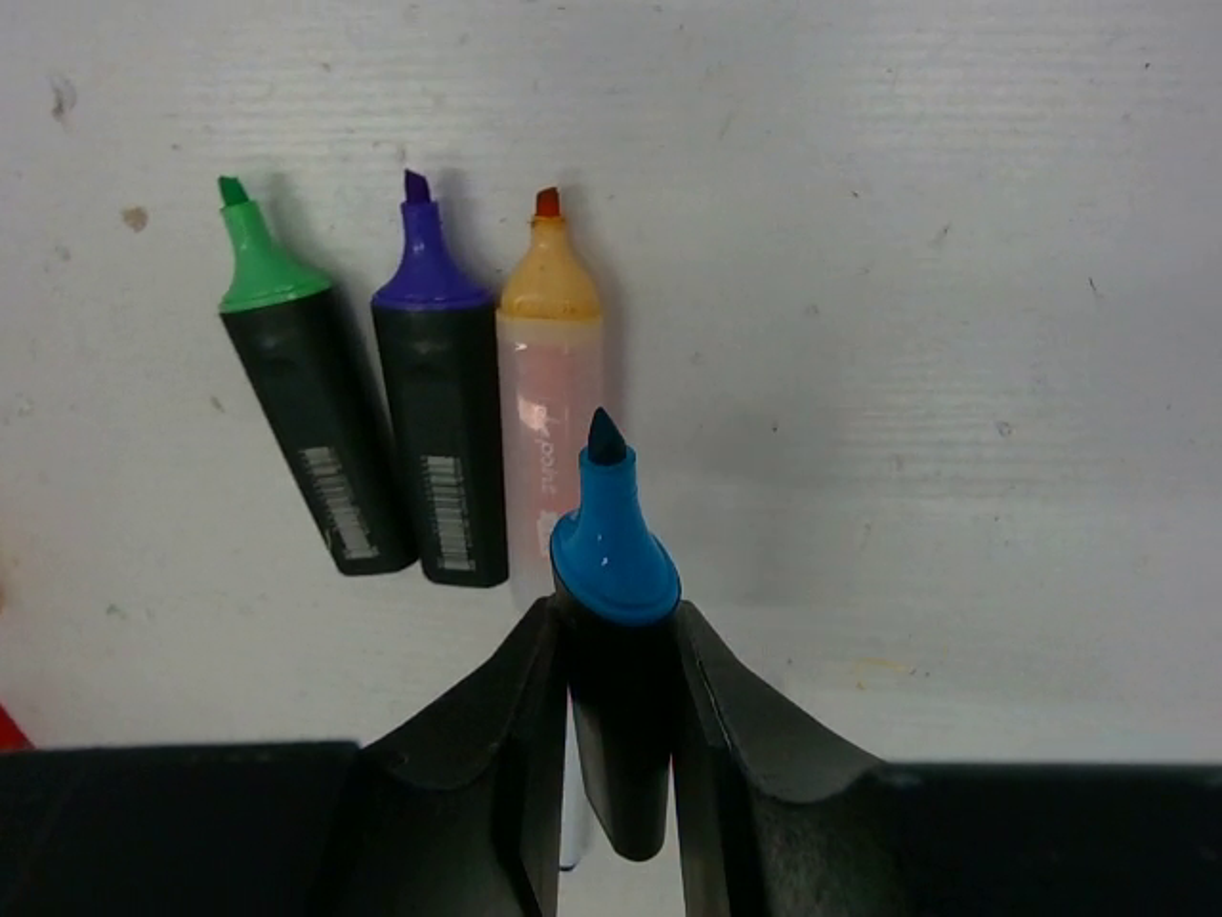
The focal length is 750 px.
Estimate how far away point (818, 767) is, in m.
0.078
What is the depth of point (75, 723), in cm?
24.9
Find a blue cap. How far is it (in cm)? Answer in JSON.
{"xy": [613, 564], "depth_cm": 12.4}
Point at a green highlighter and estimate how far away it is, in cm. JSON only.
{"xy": [281, 316], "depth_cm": 16.2}
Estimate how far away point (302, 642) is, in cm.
22.0
